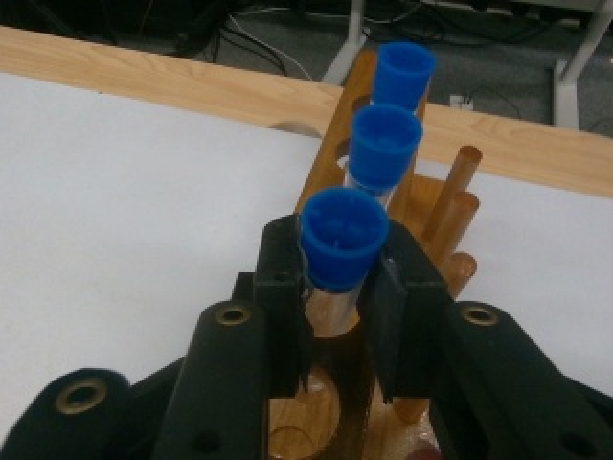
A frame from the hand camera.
Estimate the camera's range to the spot at pixel x=22, y=87. No need to be exact. Tell me briefly.
That's 32 cm.
Estimate depth: the spot at pixel x=131, y=401. No need to be exact. Tell me briefly.
I'd say 6 cm.
How far back from the lens is the spot at pixel x=50, y=152? No need to be exact. Tell me briefly.
I'd say 27 cm.
Report the depth value at the spot at pixel x=159, y=390. No need to be exact. Tell me briefly.
6 cm.
What's farther from the viewpoint: the spot at pixel x=175, y=250 or the spot at pixel x=202, y=152? Tell me briefly.
It would be the spot at pixel x=202, y=152.
Estimate the distance from the camera to the spot at pixel x=522, y=160. No need to be exact. Tell me briefly.
Roughly 31 cm.
need distance the spot at pixel x=202, y=152 to the spot at pixel x=175, y=250
No need to be exact. Tell me briefly.
Somewhere around 8 cm.
